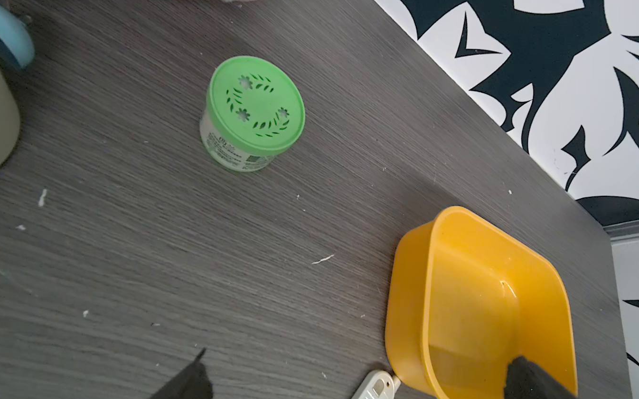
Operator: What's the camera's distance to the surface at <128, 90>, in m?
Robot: Estimated at 0.243 metres.
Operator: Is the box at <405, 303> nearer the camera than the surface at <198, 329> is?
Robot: nope
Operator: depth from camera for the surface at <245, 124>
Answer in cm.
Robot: Its depth is about 22.5 centimetres.
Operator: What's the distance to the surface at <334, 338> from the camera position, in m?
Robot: The depth is 0.268 metres.
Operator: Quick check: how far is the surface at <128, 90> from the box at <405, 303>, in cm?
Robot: Somewhere around 26.3 centimetres.
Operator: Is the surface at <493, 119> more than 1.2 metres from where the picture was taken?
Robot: nope
